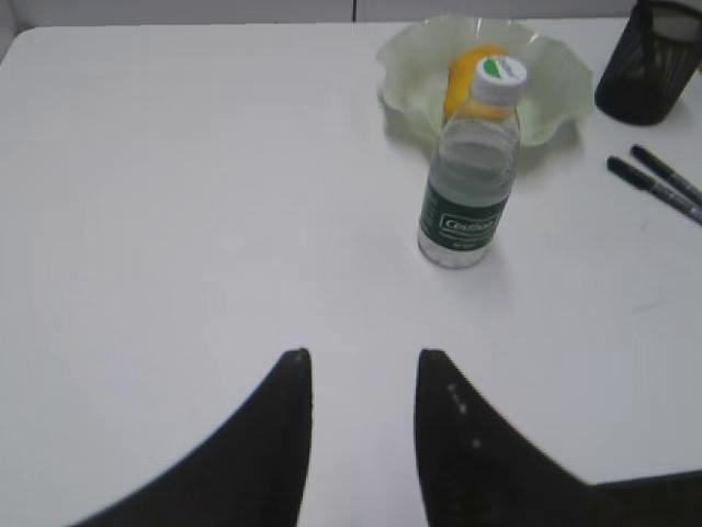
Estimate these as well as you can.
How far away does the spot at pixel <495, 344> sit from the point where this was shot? 39.1 cm.
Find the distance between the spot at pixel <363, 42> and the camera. 64.7 cm.
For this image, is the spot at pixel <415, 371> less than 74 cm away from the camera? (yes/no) Yes.
